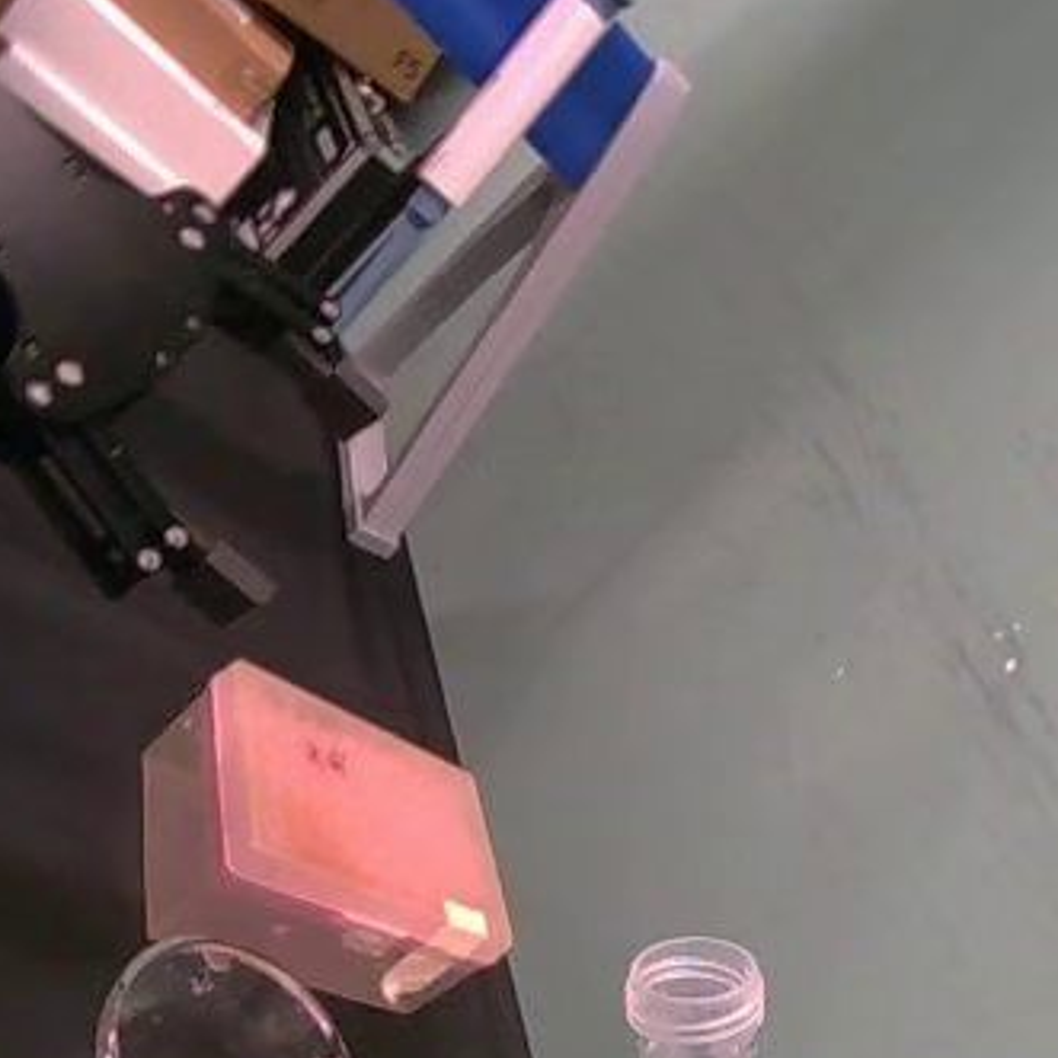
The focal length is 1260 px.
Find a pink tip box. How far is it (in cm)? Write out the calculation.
Pixel: (311, 842)
Edge pixels: (145, 784), (500, 893)
Apparent span = √((500 - 145)² + (893 - 784)²) = 371 px
Actual span ≈ 12.6 cm
Distance = focal length × actual span / apparent span = 1260 × 12.6 / 371 = 42.8 cm
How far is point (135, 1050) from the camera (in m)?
0.187
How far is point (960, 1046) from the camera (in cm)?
75.9
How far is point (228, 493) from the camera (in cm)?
58.8
